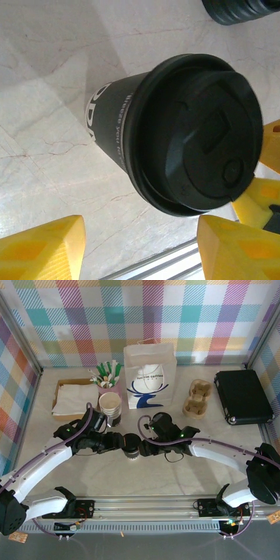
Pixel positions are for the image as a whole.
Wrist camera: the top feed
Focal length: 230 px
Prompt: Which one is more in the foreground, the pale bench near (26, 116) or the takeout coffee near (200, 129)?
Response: the takeout coffee

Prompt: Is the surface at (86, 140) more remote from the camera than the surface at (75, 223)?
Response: yes

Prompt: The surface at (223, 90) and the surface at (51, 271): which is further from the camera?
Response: the surface at (223, 90)

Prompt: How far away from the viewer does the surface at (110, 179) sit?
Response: 9.0 in

